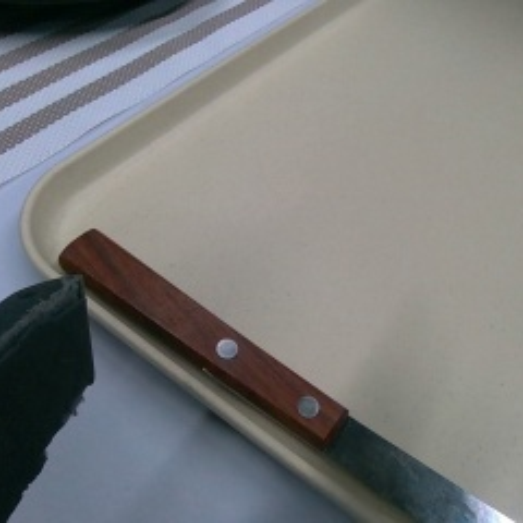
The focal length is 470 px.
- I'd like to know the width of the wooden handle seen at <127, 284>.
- 1.4 cm
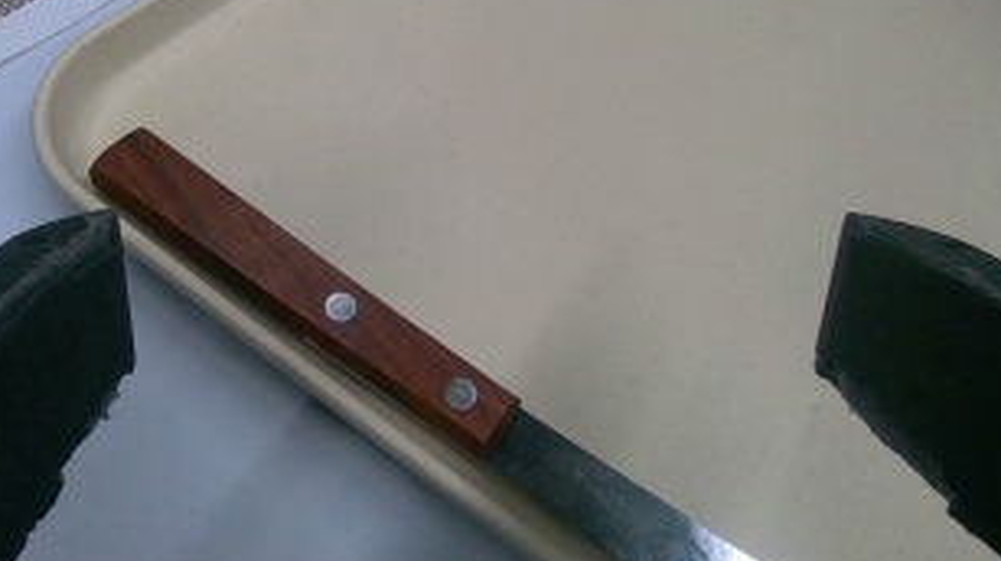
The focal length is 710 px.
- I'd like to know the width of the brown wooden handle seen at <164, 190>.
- 1.4 cm
